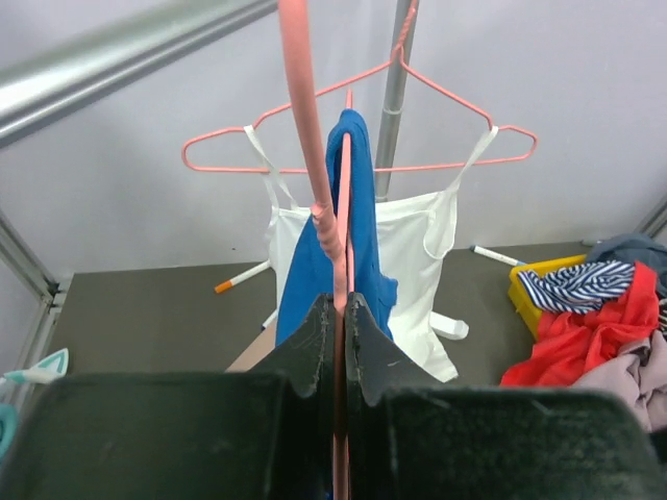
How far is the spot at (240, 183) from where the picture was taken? ~64.4 centimetres
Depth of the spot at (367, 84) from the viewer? ~54.2 centimetres
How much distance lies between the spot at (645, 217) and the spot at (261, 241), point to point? ~80.3 centimetres
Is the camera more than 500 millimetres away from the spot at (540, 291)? yes
